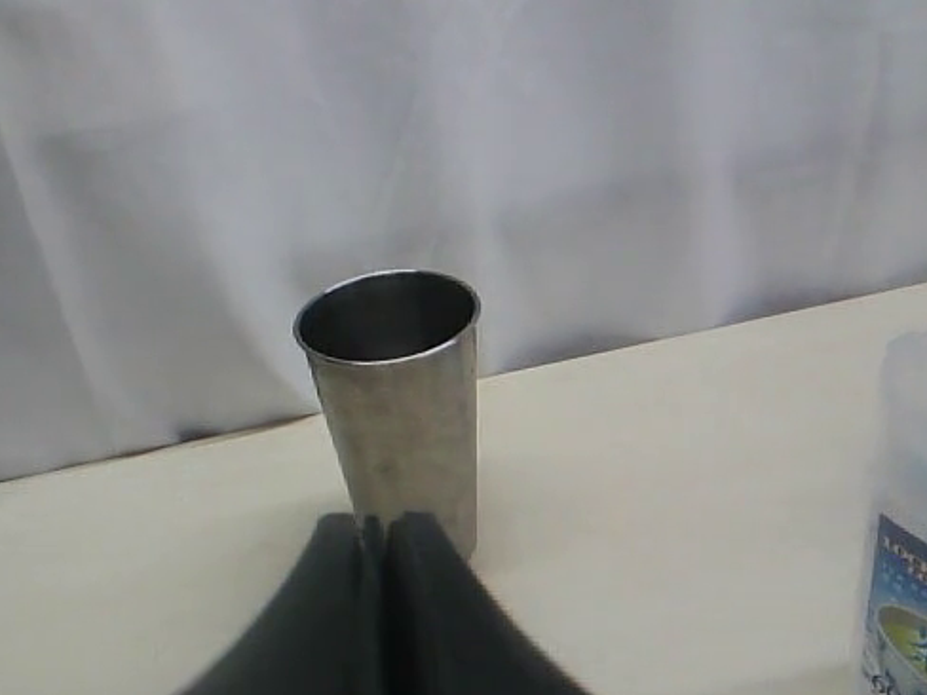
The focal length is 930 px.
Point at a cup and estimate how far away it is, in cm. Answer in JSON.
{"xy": [396, 409], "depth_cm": 43.4}
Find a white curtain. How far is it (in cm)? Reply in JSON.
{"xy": [359, 133], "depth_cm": 55.6}
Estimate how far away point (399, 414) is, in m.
0.437
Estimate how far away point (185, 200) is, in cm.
55.2
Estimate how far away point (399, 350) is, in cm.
51.3
